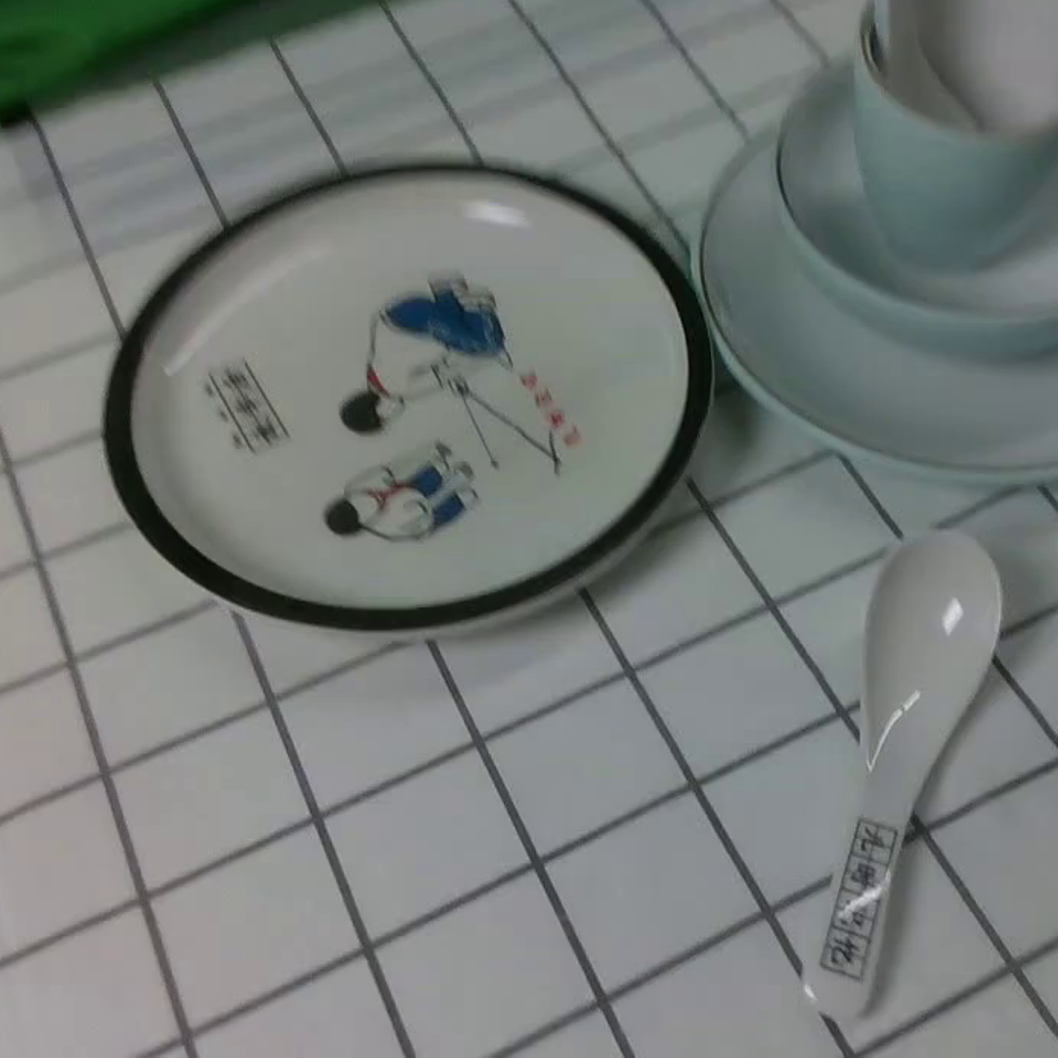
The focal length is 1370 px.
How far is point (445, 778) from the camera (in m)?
0.379
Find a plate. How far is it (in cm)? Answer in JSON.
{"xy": [411, 393], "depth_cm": 45.1}
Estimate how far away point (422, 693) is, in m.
0.395
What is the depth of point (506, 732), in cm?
38.7
